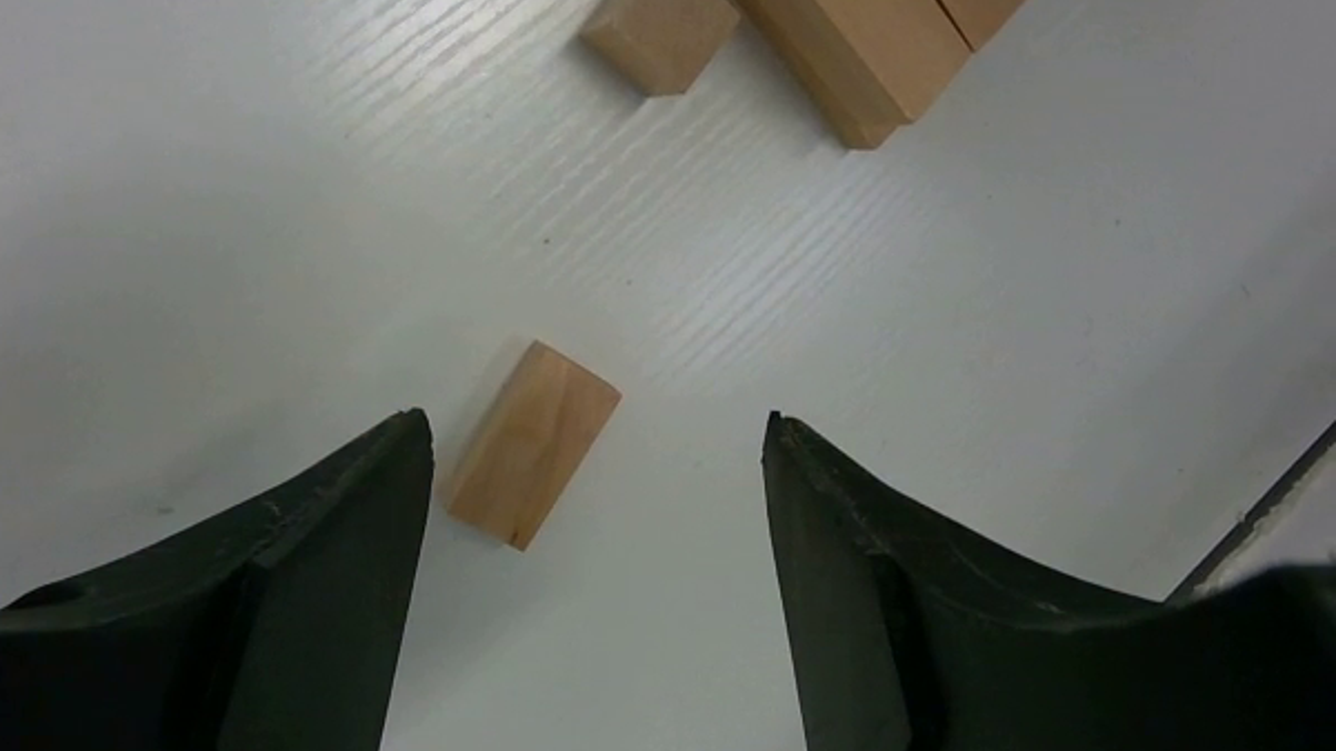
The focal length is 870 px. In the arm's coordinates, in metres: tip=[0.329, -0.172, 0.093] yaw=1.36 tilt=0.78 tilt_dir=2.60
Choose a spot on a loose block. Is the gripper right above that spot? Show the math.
Loose block: at (530, 443)
Going straight down, the gripper lands at: (504, 352)
Gap right in the image ≈ 0.005 m
Gap up in the image ≈ -0.022 m
Image right, in the arm's axes = (cos(yaw), sin(yaw)) = (cos(1.36), sin(1.36)) = (0.209, 0.978)
Image up, in the arm's axes = (-sin(yaw), cos(yaw)) = (-0.978, 0.209)
Move = gap right · image right + gap up · image up = 0.005 · (0.209, 0.978) + (-0.022) · (-0.978, 0.209) = (0.023, 0.000) m
Goal = tip + move = (0.329, -0.172) + (0.023, 0.000) = (0.352, -0.172) m
Distance to move = √(0.023² + 0.000²) = 0.023 m
Lined up (within 0.02 m)? 0.023 ≥ 0.02, so no
